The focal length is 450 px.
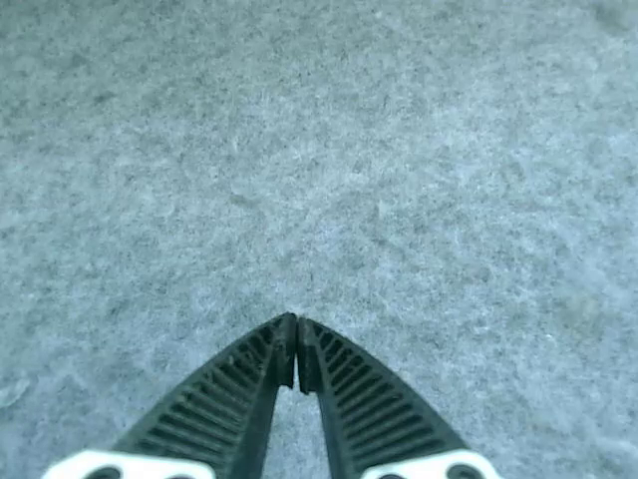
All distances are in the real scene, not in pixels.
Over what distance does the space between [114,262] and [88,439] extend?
64mm

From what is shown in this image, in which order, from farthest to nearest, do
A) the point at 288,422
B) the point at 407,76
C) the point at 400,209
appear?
the point at 407,76 > the point at 400,209 > the point at 288,422

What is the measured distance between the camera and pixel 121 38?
8.57 inches

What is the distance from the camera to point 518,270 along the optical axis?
6.42 inches

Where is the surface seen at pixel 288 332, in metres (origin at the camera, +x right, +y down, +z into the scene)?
(-0.011, 0.025, 0.122)

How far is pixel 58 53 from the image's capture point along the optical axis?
0.219 metres

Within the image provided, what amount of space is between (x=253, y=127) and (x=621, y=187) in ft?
0.485

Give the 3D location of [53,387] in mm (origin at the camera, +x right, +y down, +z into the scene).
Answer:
(-101, 54, 165)

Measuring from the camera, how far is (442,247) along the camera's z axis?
0.169 meters

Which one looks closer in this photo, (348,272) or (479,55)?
(348,272)

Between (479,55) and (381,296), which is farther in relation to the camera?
(479,55)

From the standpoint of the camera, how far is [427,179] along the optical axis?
0.178 m

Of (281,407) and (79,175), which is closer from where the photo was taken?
(281,407)

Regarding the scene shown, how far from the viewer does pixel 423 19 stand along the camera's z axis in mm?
205

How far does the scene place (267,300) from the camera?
0.168 meters

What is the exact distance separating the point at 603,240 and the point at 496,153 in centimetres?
5.0

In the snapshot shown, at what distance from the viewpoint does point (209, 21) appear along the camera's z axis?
21.6 cm

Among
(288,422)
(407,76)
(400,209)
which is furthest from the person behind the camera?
(407,76)

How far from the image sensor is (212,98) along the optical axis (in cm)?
20.1

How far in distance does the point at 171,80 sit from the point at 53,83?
59 mm

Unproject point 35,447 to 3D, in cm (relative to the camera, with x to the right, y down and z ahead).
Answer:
(-10.4, 7.3, 15.8)

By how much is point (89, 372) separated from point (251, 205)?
86 millimetres

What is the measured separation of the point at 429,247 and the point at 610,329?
2.61 inches
